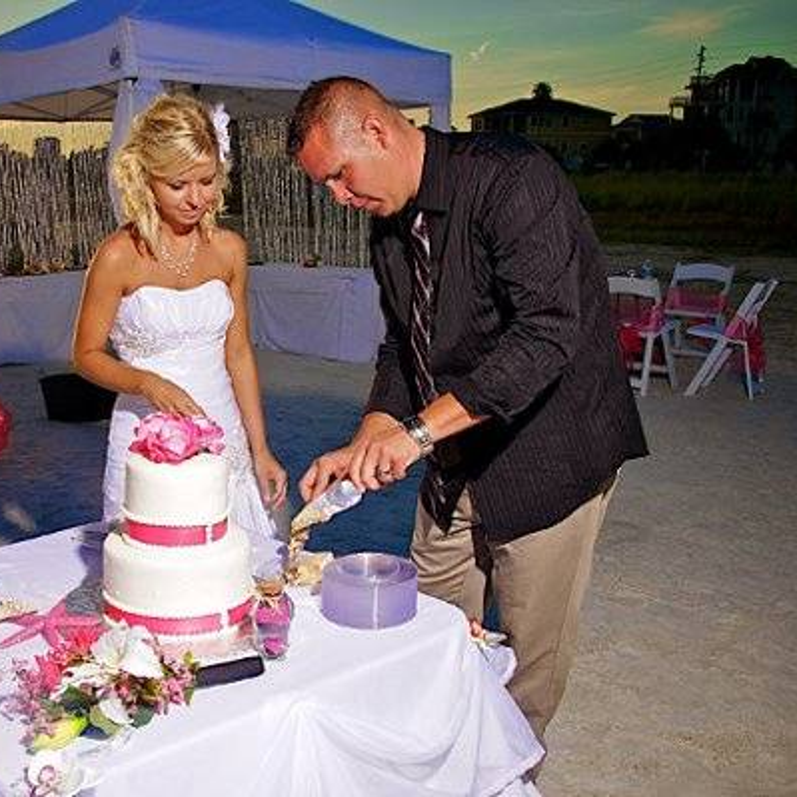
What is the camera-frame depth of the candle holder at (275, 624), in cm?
191.0
